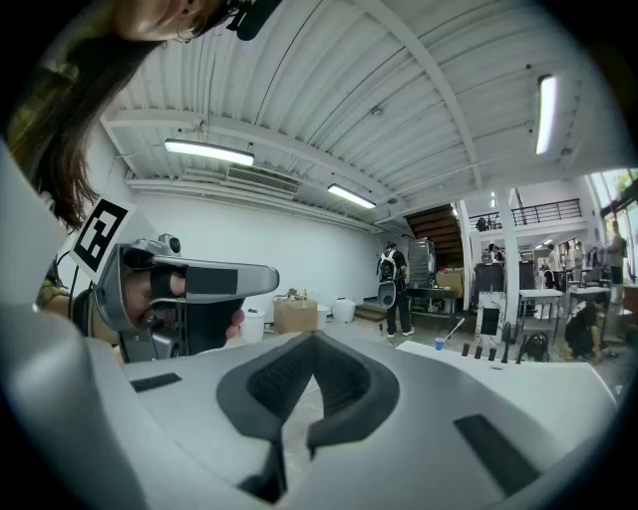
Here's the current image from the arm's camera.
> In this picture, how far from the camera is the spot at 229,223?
~2.59 meters
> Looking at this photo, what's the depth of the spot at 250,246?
~2.78 meters
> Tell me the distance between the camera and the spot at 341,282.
~3.92 meters
